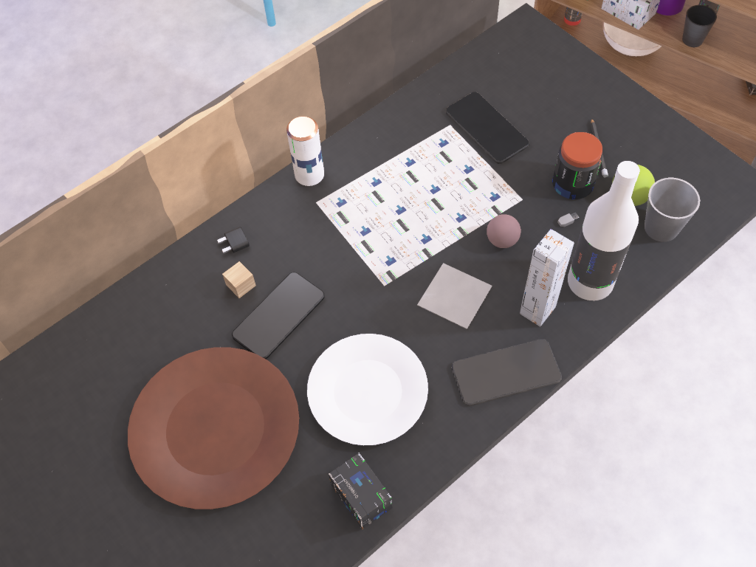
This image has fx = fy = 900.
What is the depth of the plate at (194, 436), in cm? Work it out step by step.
Real span ≈ 26.1 cm
Edges: (134, 467), (292, 388)
Span in the image = √((292 - 134)² + (467 - 388)²) = 177 px
Depth = focal length × real span / span in the image = 900 × 26.1 / 177 = 132.7 cm
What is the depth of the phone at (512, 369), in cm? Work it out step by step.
Real span ≈ 15.9 cm
Edges: (457, 384), (554, 359)
Span in the image = √((554 - 457)² + (384 - 359)²) = 100 px
Depth = focal length × real span / span in the image = 900 × 15.9 / 100 = 143.1 cm
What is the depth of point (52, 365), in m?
1.451
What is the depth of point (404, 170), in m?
1.624
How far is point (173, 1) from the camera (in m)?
3.062
